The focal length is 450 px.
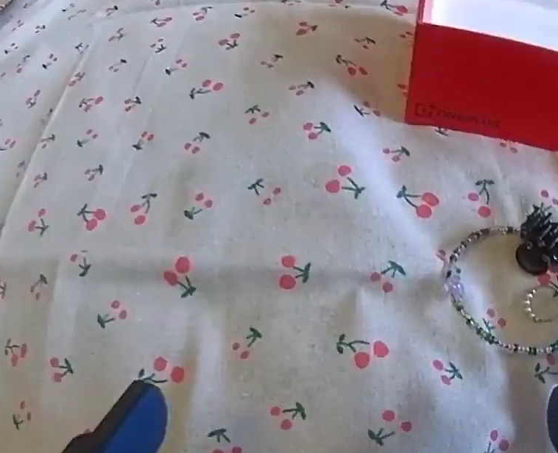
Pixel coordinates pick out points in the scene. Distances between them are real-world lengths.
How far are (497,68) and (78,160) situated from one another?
21.3 centimetres

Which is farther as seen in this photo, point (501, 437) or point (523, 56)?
point (523, 56)

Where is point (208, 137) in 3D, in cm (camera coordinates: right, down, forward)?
(-3.5, -4.3, 21.6)

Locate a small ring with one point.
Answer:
(540, 304)

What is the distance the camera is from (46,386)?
0.547ft

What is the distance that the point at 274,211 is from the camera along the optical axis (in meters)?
0.189

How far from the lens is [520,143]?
195mm

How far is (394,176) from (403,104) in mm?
49

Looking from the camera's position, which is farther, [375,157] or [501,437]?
[375,157]

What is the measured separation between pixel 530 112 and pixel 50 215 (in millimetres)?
239

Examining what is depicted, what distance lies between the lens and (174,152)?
0.711ft

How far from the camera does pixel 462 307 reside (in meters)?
0.160

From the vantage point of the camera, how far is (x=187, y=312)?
0.173 metres

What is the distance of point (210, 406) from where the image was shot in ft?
0.499

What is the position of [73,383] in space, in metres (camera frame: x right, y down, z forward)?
(-0.086, 0.061, 0.165)

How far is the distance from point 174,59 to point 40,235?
0.126 meters

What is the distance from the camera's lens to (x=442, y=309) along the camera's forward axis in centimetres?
16.1

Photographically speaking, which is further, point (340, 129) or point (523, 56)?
point (340, 129)
